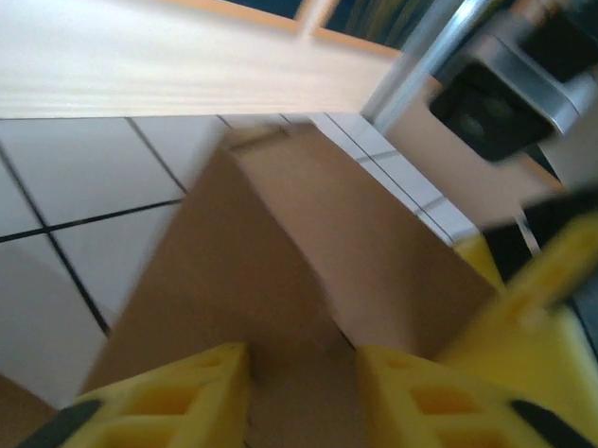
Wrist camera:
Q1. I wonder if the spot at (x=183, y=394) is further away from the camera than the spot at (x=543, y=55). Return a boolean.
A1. false

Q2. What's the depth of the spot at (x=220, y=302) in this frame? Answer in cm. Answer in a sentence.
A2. The depth of the spot at (x=220, y=302) is 9.5 centimetres.

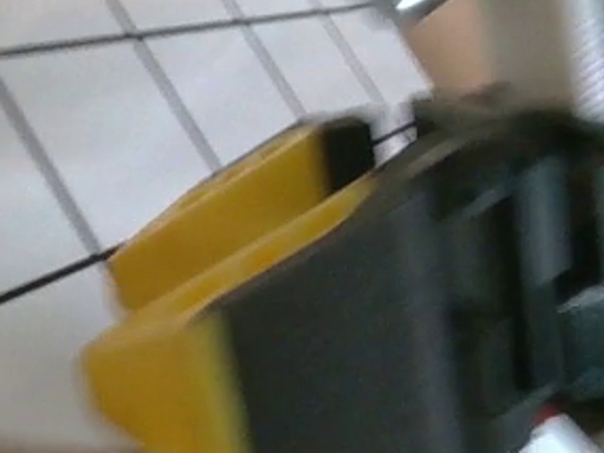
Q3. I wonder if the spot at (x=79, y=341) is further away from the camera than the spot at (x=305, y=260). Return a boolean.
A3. true

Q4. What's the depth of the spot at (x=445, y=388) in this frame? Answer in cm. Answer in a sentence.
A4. The depth of the spot at (x=445, y=388) is 13.4 centimetres.

